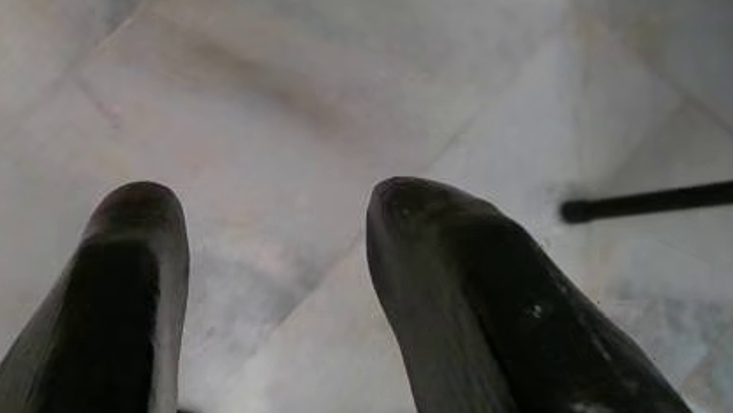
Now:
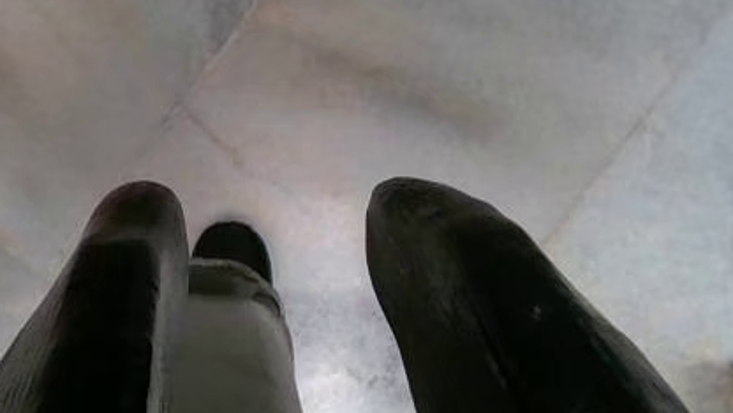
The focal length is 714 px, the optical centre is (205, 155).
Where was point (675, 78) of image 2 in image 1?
[492, 103]
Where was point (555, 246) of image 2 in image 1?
hidden
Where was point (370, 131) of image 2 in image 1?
[234, 114]
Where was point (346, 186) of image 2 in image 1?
[207, 157]
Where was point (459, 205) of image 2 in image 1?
on the gripper
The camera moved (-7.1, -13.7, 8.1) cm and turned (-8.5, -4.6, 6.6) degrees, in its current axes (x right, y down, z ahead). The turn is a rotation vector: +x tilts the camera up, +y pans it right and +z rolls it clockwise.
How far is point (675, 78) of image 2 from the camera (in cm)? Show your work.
Same point in image 1: (492, 103)
Lens distortion: small
Without the rotation = (492, 103) rotated by (8.5, 4.6, -6.6) degrees = (555, -48)
Parallax in y = -48 - 78 = -126 px
Pixels from centre = -48 - 155 = -203 px
Depth = (focal length * move down - pixels from centre * move ahead) / parallax = (714 * (-13.7) - (-203) * 8.1) / (-126) = (-9781.8 - (-1644.3)) / (-126) = -8137.5 / (-126) = 64.6 cm
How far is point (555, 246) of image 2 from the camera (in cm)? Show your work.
Same point in image 1: hidden, so can't triangulate
Estimated depth: about 63.7 cm
